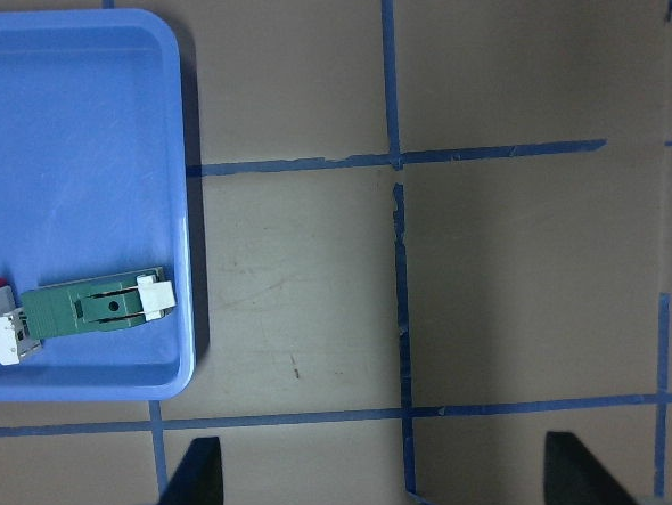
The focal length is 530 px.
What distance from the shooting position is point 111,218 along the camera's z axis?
18.93 inches

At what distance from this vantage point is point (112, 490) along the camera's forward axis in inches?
20.35

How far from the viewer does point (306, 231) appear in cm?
48.0

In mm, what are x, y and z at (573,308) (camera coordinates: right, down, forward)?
(218, 51, 484)

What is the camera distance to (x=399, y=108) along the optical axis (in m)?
0.464

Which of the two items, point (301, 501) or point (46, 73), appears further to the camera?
point (301, 501)

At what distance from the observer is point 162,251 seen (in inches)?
19.04

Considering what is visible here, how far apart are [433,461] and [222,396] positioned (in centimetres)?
21.2

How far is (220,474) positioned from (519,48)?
43.4 cm

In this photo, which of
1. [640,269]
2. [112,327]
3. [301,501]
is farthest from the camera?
[301,501]

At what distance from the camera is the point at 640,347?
1.601 feet

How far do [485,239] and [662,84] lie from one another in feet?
0.658

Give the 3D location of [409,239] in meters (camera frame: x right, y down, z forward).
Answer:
(0.067, -0.011, 0.479)

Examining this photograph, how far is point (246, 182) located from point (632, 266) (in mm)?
358

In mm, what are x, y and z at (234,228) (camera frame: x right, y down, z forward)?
(-93, -22, 481)

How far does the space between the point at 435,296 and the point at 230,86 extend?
26.3cm

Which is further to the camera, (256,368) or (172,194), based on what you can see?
(256,368)

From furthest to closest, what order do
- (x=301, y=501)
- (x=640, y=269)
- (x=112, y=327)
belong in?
(x=301, y=501)
(x=640, y=269)
(x=112, y=327)

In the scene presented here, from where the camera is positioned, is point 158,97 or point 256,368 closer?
point 158,97

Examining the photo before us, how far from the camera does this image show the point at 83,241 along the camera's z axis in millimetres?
484

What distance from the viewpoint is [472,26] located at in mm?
454

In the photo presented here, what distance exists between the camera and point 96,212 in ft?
1.576

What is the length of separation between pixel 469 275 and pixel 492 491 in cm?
21.5
